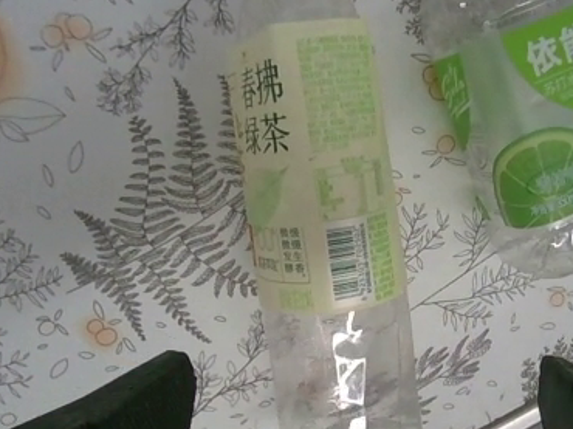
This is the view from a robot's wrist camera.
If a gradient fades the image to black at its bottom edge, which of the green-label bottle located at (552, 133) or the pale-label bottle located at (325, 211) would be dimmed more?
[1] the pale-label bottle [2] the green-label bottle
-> 1
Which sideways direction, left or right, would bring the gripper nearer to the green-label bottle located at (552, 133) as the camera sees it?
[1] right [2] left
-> 1
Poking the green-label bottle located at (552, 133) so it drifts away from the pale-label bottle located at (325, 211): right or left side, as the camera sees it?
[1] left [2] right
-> 1
